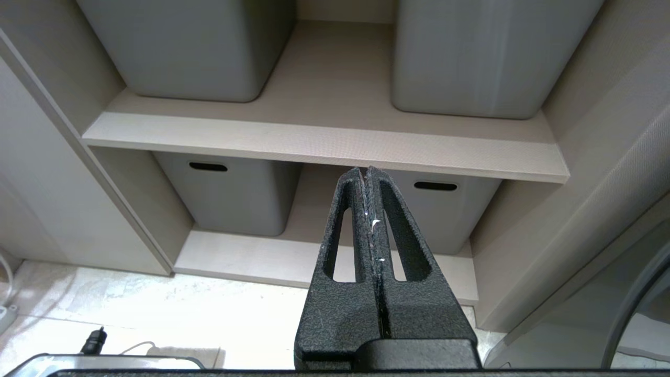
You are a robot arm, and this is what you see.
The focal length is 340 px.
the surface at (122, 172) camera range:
59.8 centimetres
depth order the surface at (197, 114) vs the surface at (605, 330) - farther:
the surface at (197, 114)
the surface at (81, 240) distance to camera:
74.8 centimetres
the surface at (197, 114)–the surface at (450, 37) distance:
39.8 centimetres
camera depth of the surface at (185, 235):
84.5 centimetres
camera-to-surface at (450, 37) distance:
43.0 centimetres
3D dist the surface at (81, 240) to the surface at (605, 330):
95.0 centimetres
